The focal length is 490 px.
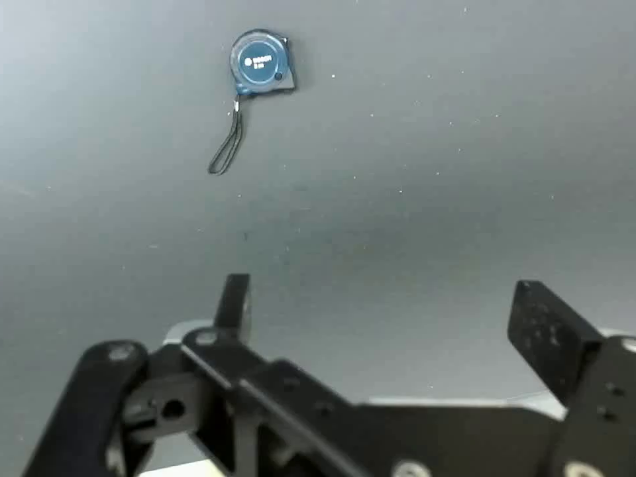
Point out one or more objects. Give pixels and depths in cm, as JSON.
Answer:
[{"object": "tape measure", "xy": [261, 63], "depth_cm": 48.4}]

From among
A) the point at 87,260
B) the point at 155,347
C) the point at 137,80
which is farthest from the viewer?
the point at 155,347

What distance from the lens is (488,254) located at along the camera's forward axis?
0.61m

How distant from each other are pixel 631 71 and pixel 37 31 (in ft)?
2.05

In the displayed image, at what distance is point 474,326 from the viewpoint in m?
0.65

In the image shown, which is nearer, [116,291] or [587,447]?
[587,447]

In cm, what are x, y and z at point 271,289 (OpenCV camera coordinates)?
(-6.0, 6.6, 62.5)

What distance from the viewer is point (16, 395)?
69.1 centimetres

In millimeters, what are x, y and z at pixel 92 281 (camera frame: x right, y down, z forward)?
(-293, 56, 617)

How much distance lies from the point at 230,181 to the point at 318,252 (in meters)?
0.14

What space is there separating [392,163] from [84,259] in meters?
0.40

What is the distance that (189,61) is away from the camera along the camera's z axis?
513 millimetres

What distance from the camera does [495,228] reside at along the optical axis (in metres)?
0.59

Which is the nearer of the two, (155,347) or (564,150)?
(564,150)

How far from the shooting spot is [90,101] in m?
0.53

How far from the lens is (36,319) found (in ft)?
2.10

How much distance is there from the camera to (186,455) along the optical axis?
746 millimetres

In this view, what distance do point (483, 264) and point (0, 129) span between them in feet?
1.94
